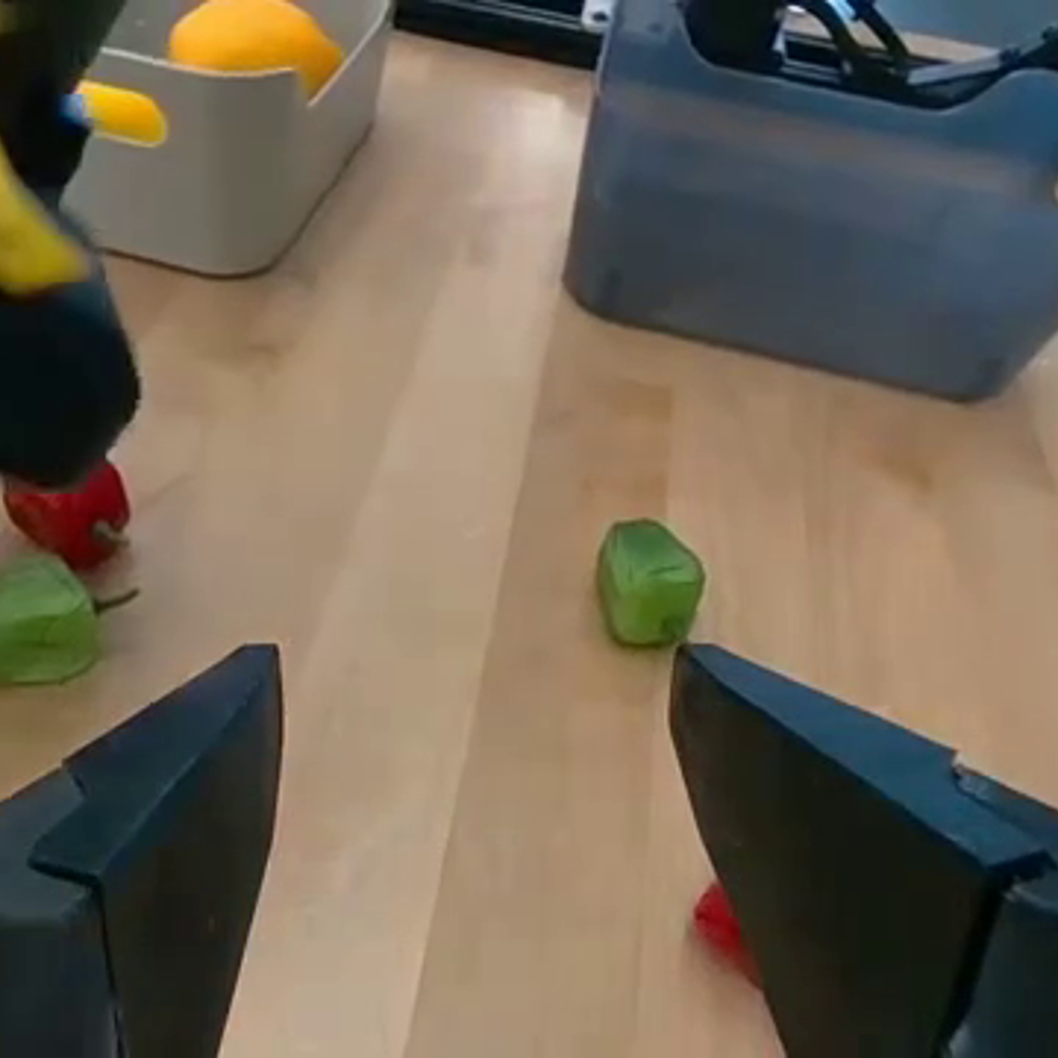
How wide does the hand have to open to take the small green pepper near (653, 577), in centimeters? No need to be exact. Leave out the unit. 3
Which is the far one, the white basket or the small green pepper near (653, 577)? white basket
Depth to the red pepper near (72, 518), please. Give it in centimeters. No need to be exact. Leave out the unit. 25
